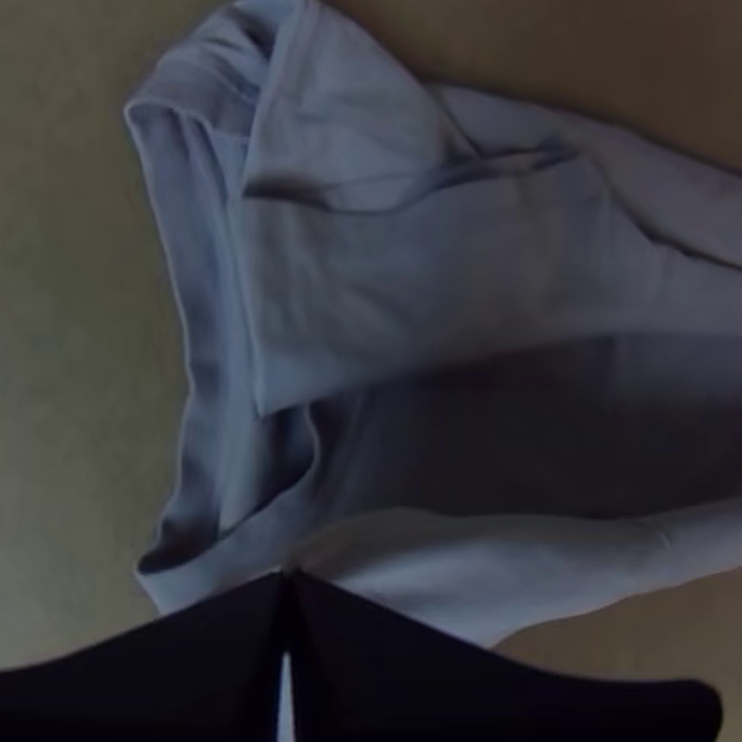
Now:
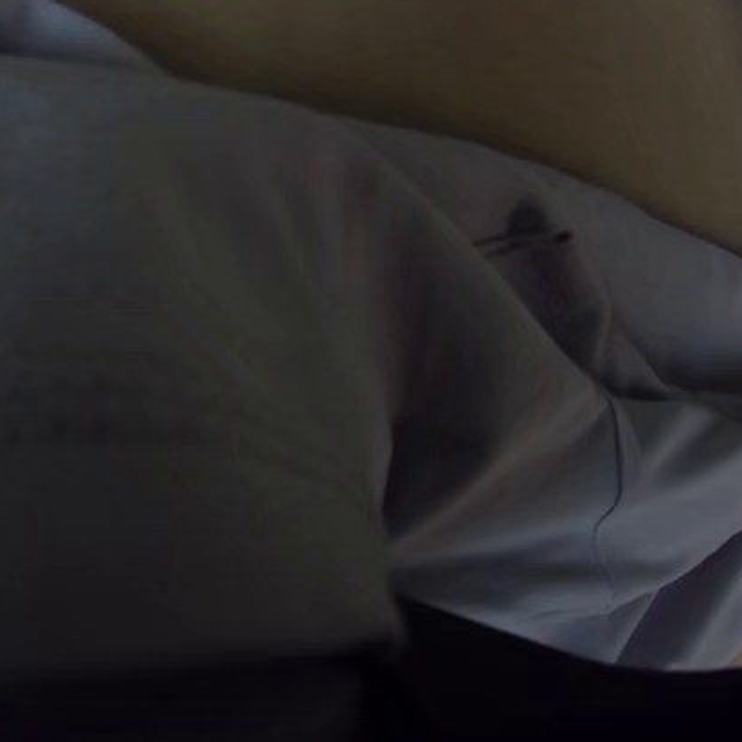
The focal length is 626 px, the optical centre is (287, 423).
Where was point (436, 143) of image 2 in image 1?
[517, 105]
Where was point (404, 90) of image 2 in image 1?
[502, 79]
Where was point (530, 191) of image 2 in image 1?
[556, 128]
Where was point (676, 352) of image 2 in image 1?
[671, 219]
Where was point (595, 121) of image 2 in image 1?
[624, 89]
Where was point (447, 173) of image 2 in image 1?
[521, 119]
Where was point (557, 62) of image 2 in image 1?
[597, 55]
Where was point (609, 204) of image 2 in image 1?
[621, 135]
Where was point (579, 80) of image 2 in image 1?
[613, 65]
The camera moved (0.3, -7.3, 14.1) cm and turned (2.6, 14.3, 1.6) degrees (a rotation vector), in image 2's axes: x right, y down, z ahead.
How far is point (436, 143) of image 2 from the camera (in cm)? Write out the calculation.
Match in image 1: (517, 105)
Lens distortion: too large to triangulate
Depth ≈ 12.7 cm
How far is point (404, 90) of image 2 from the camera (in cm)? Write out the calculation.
Match in image 1: (502, 79)
Lens distortion: too large to triangulate
Depth ≈ 13.5 cm
